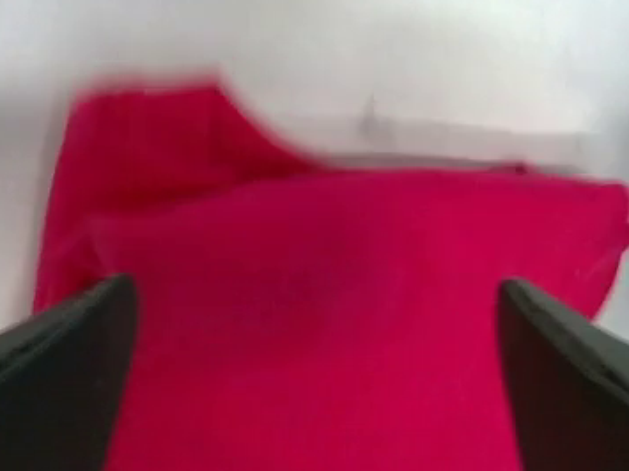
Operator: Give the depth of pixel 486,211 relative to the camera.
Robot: 271 millimeters or so.
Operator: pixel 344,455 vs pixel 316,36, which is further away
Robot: Pixel 344,455.
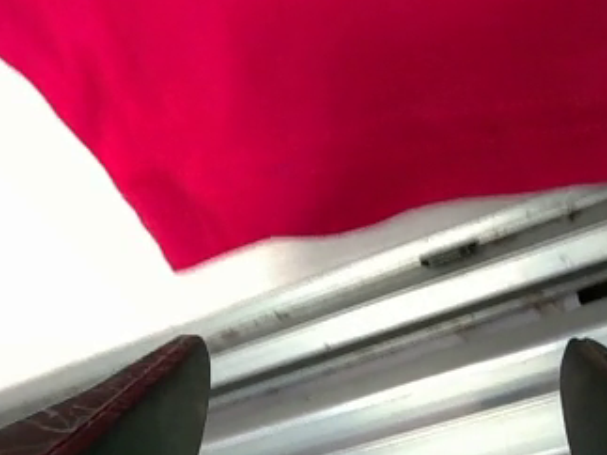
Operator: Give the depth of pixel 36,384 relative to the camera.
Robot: 226 millimeters or so.
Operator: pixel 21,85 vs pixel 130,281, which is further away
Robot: Pixel 130,281.
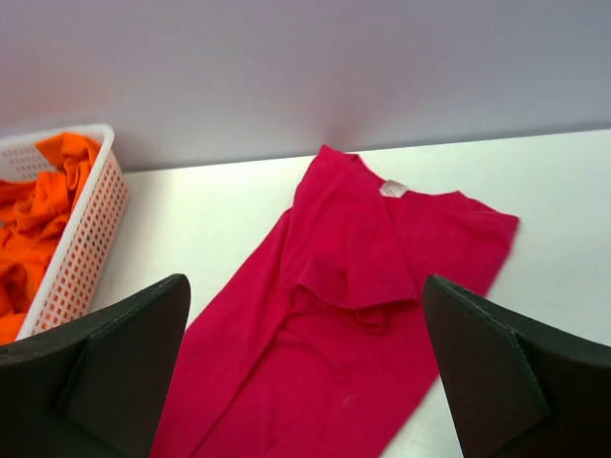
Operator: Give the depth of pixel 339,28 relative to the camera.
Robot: 384 millimeters or so.
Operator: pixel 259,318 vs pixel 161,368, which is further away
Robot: Pixel 259,318.
